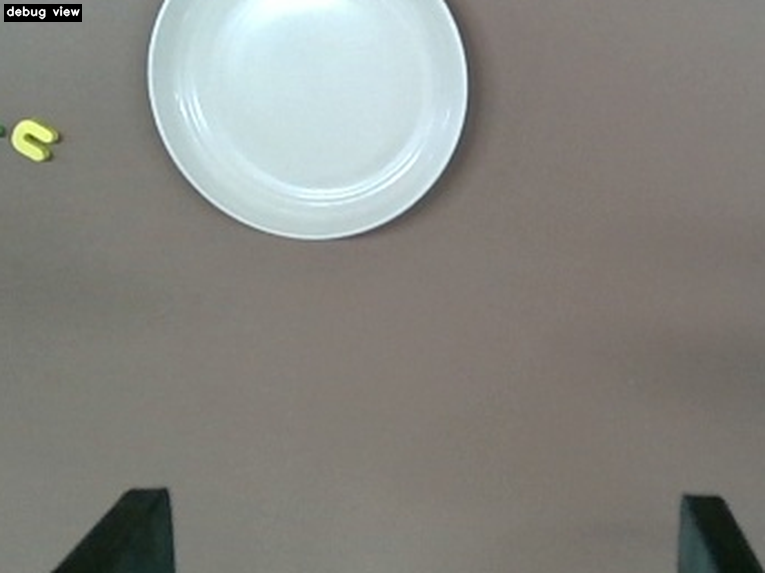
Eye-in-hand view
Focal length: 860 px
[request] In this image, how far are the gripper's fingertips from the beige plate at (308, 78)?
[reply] 427 millimeters
